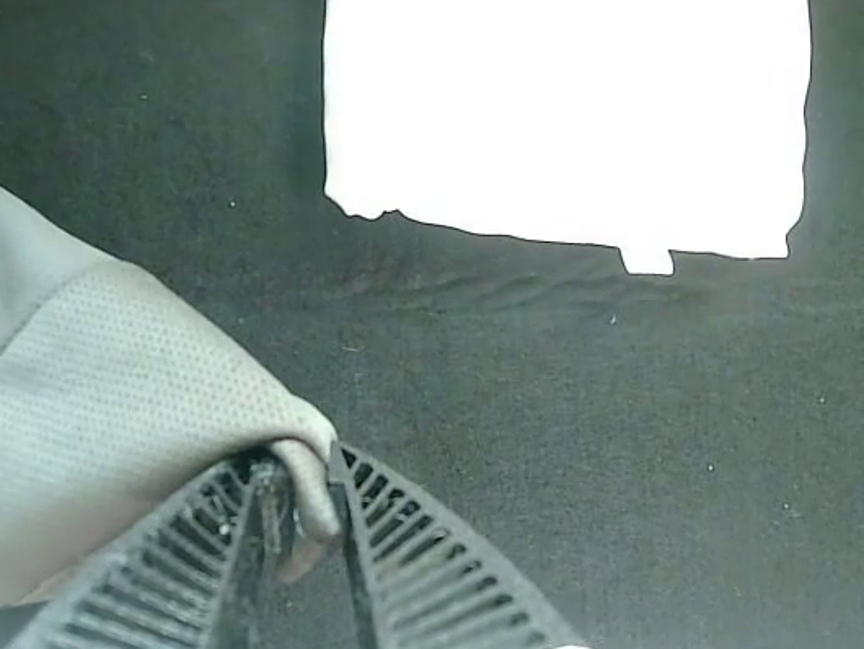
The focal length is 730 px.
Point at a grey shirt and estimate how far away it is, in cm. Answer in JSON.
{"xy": [35, 403], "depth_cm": 13.4}
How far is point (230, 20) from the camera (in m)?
0.257
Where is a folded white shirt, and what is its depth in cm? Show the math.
Location: (563, 98)
Edge pixels: (323, 118), (804, 118)
Size in pixels = 804 − 323 = 481 px
Actual size ≈ 18.6 cm
Depth = focal length × actual size ÷ size in pixels = 730 × 18.6 ÷ 481 = 28.2 cm
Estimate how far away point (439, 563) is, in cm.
9.8
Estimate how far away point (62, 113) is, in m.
0.243
